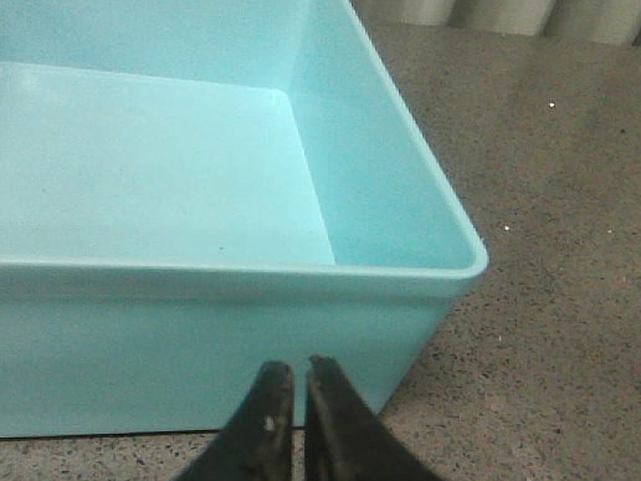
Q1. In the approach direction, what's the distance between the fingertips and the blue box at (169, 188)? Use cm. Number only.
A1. 25.0

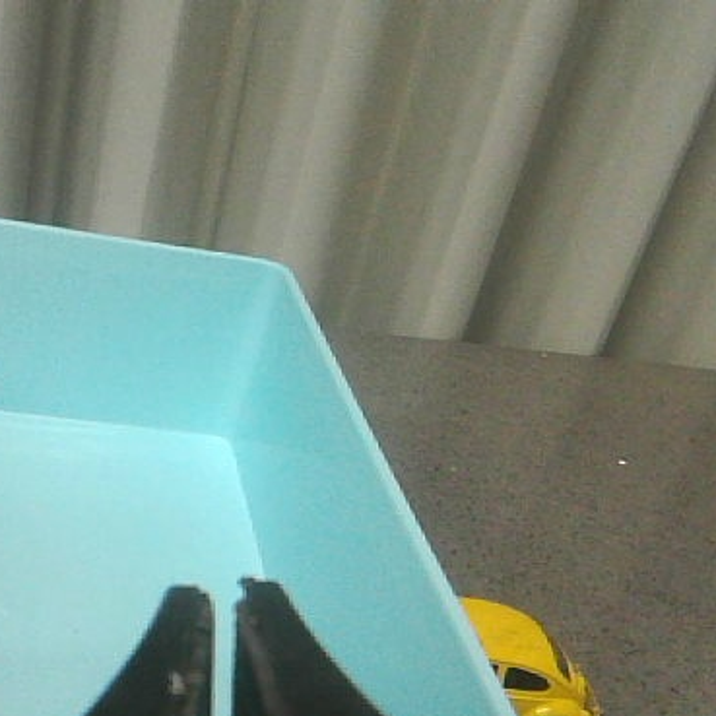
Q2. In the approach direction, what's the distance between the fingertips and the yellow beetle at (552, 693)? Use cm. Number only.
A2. 19.3

